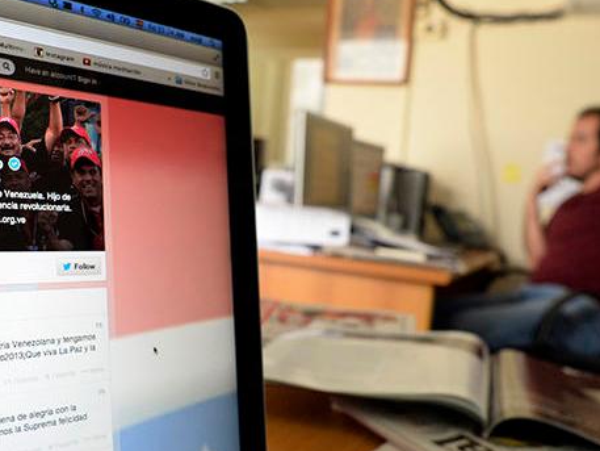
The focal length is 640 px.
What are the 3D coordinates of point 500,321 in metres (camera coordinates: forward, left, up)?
(1.88, -0.57, -0.28)

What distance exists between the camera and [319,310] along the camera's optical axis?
1.04 m

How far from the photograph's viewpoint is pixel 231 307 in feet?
1.26

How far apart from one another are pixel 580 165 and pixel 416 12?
95 centimetres

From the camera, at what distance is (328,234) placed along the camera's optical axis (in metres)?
1.84

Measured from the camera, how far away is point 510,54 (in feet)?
9.01

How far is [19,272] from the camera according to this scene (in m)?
0.28

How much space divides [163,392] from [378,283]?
4.40 ft

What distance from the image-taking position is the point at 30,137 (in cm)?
30

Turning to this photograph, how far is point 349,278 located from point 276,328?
2.70ft

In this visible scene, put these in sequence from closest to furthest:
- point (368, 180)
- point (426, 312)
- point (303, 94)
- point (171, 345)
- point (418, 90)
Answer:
1. point (171, 345)
2. point (426, 312)
3. point (368, 180)
4. point (418, 90)
5. point (303, 94)

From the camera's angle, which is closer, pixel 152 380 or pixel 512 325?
pixel 152 380

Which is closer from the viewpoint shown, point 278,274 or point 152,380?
point 152,380

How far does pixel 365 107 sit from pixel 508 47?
0.62 m

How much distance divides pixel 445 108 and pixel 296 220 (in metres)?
1.28

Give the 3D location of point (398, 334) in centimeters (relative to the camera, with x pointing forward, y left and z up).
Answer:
(80, -12, -14)

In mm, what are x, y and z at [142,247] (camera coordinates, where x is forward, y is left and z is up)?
(337, 85, -12)

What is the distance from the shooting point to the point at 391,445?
0.57 metres

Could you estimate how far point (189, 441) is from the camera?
35 cm

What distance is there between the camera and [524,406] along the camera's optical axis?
23.3 inches

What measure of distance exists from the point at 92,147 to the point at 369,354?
1.58 ft

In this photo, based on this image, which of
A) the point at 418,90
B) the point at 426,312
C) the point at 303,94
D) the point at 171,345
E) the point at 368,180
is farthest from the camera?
the point at 303,94

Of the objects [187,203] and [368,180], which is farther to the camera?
[368,180]
